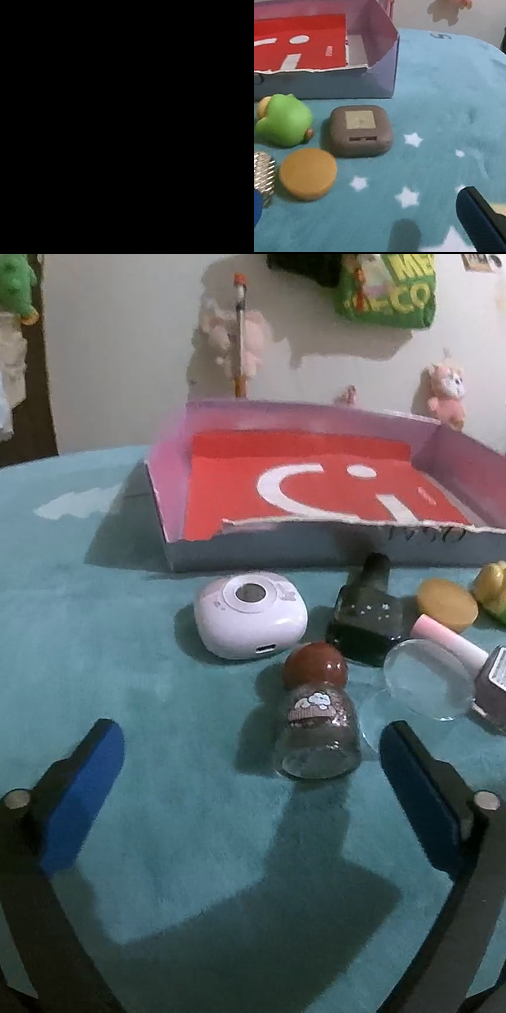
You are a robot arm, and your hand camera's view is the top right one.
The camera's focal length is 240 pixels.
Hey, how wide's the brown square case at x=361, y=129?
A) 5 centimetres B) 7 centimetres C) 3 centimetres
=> A) 5 centimetres
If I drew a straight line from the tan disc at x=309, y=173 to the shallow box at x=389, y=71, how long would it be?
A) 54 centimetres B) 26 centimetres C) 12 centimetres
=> C) 12 centimetres
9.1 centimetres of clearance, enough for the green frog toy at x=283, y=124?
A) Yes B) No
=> A) Yes
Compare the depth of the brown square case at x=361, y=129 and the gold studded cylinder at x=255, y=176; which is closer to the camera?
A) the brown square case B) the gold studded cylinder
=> B) the gold studded cylinder
